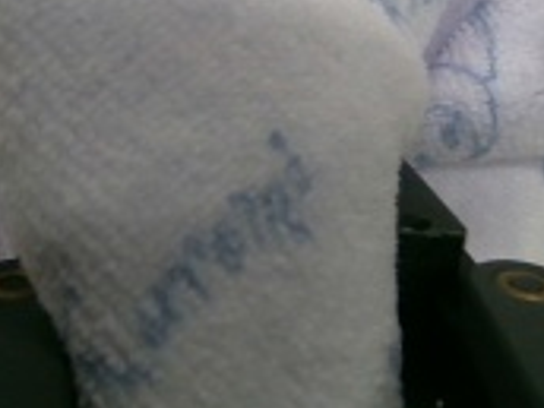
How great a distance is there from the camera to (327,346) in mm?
68

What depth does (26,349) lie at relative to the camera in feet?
0.218

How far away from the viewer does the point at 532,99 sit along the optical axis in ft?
0.352

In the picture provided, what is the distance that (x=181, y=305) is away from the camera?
0.210 ft

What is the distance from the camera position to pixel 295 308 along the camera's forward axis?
0.067 metres

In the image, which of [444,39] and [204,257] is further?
[444,39]

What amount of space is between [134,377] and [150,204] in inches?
0.65

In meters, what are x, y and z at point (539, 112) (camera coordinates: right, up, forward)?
(0.039, 0.014, 0.108)

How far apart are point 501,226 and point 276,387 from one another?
0.065 meters

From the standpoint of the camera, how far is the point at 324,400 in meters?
0.068

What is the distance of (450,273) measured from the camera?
0.085m

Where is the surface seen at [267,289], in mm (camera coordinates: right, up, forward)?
(-1, -8, 66)

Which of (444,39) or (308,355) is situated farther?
(444,39)

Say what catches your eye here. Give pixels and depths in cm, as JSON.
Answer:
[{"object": "towel", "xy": [216, 248], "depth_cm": 6.4}]

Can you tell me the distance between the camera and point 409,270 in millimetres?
84

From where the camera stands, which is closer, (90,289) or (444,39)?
(90,289)
